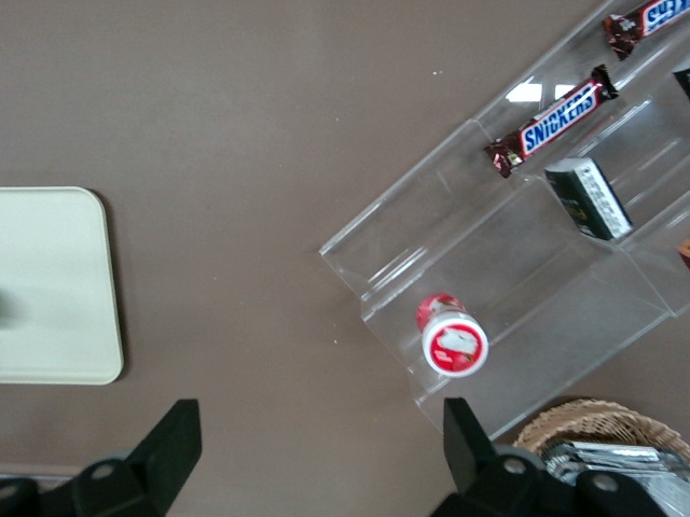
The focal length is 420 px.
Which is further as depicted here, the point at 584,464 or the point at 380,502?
the point at 380,502

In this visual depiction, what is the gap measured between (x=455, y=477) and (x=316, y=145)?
1.414 feet

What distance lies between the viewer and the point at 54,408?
1.916 feet

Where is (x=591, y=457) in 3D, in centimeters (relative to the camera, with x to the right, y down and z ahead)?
(27.8, 22.9, 47.4)

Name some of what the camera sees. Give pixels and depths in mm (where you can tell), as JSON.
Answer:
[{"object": "tray", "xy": [54, 284], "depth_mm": 546}, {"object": "red-lidded gum bottle", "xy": [453, 339], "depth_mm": 355}, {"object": "acrylic stand", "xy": [518, 280]}]

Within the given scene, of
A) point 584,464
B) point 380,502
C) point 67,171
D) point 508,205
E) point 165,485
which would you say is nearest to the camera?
point 165,485

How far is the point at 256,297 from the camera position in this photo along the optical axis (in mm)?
537

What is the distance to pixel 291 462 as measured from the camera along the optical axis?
58.1cm

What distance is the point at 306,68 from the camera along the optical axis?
48.0cm

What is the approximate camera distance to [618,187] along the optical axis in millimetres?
479

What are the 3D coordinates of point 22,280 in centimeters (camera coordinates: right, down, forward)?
(-43.7, 2.9, 54.8)

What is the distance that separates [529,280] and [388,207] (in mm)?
180

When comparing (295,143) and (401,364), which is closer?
(295,143)

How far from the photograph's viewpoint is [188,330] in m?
0.55

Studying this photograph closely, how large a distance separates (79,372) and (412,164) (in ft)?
1.73

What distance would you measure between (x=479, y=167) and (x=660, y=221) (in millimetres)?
192

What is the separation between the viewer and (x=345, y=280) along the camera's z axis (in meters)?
0.53

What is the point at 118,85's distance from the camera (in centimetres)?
49.4
